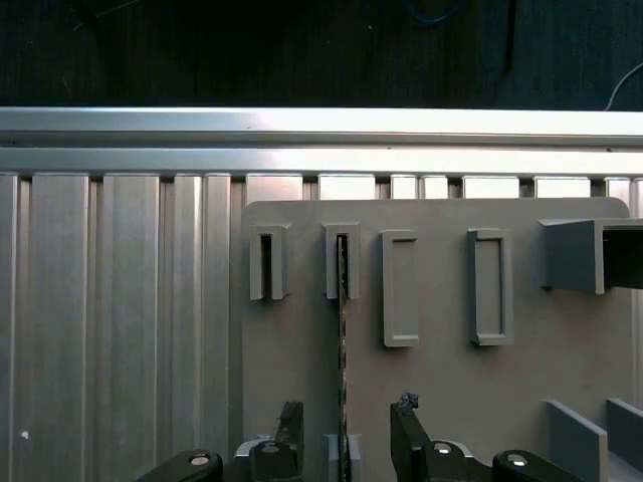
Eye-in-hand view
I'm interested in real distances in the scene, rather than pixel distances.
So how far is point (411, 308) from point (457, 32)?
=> 109.2 centimetres
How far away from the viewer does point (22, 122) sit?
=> 21.6 centimetres
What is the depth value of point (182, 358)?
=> 21.5 centimetres
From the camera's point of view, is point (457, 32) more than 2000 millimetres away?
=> No
